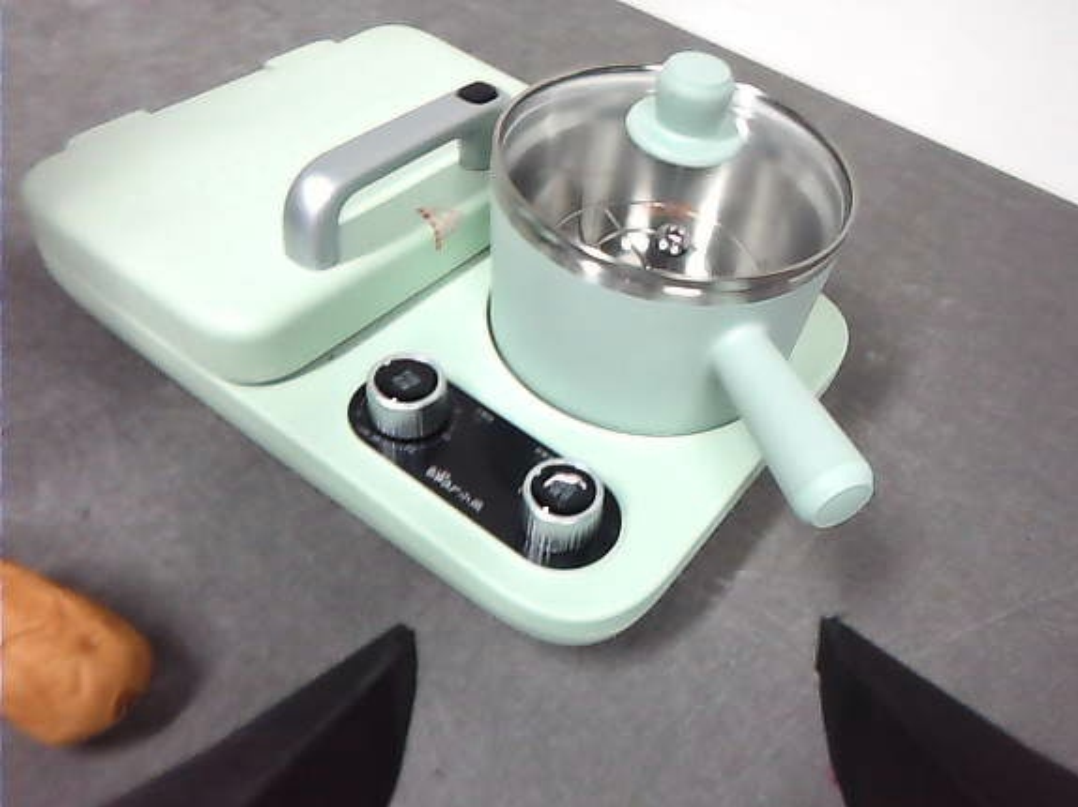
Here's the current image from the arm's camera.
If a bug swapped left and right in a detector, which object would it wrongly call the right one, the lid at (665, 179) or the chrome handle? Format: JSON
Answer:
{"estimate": "the chrome handle"}
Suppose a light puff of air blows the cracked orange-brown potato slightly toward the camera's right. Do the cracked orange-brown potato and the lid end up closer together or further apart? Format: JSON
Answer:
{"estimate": "closer together"}
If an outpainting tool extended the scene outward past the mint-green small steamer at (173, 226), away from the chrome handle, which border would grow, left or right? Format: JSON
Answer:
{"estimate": "left"}
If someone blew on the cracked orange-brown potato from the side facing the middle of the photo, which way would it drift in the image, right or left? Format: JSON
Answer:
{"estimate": "left"}
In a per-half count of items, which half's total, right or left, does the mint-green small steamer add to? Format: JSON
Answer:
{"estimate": "left"}
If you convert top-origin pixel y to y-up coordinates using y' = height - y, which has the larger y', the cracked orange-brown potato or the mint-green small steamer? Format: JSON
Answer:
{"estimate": "the mint-green small steamer"}
